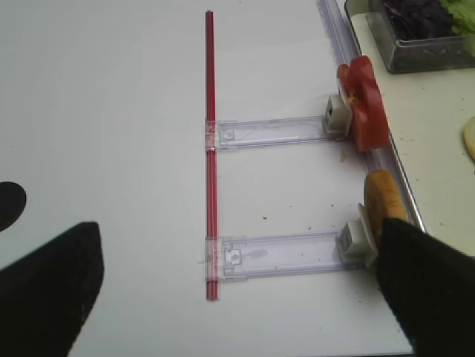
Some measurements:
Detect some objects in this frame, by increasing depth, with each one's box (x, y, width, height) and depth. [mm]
beige round food piece: [364, 170, 43, 76], 260 mm
white plastic clip: [338, 204, 40, 63], 290 mm
red rod: [206, 10, 12, 290], 322 mm
clear plastic strip: [217, 232, 147, 49], 333 mm
red tomato slice: [338, 56, 51, 95], 335 mm
white plastic clip: [324, 80, 29, 56], 369 mm
black oval object: [0, 181, 27, 50], 384 mm
clear plastic strip: [206, 116, 140, 34], 410 mm
clear plastic container: [367, 0, 108, 74], 423 mm
purple leafy lettuce: [383, 0, 71, 40], 458 mm
clear plastic strip: [316, 0, 42, 65], 470 mm

